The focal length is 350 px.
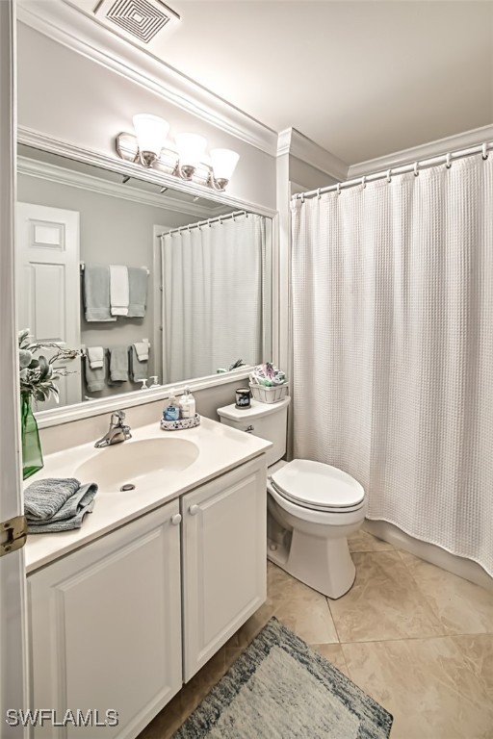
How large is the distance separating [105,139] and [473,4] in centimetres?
141

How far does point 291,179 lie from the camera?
7.16 feet

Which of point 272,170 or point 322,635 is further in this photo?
point 272,170

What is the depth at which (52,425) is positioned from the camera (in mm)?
1300

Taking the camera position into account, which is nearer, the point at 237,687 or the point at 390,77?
the point at 237,687

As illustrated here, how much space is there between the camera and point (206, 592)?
1188mm

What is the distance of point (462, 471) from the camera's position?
67.3 inches

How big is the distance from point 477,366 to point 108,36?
2018 mm

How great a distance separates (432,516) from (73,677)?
1.68 meters

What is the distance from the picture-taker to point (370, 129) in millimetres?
2055

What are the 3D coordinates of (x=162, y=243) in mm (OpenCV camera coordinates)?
(-398, -594, 1668)

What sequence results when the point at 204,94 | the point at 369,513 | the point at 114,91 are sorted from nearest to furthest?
the point at 114,91
the point at 204,94
the point at 369,513

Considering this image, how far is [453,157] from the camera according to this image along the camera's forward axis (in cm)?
159

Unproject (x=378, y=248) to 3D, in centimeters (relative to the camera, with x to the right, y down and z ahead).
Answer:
(71, -65, 189)

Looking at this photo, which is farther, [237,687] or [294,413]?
[294,413]

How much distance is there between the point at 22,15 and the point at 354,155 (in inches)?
76.9

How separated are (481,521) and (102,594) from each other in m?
1.68

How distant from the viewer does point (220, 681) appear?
4.18 ft

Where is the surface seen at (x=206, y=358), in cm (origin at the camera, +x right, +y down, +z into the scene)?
(-22, -6, 194)

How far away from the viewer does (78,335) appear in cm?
139

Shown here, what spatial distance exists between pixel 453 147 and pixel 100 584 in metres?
2.82

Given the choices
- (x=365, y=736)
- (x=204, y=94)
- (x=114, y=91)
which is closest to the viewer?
(x=365, y=736)

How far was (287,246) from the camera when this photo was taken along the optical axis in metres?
2.22
